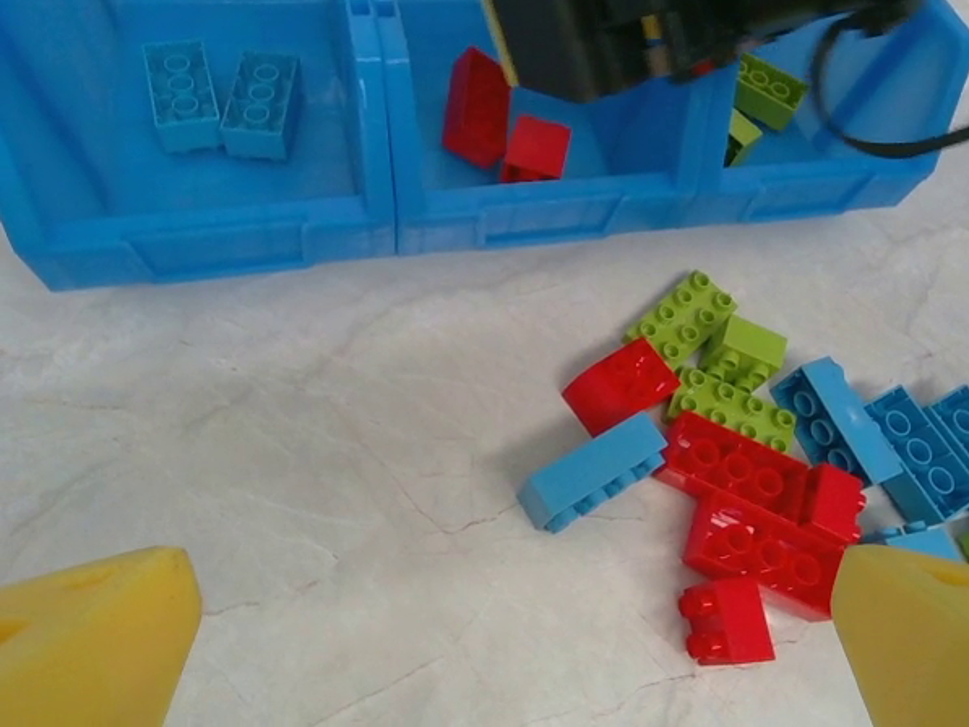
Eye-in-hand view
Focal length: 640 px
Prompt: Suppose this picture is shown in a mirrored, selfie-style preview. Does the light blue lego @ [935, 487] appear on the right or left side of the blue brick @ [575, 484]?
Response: left

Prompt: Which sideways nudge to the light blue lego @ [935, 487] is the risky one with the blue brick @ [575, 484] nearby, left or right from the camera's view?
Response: left

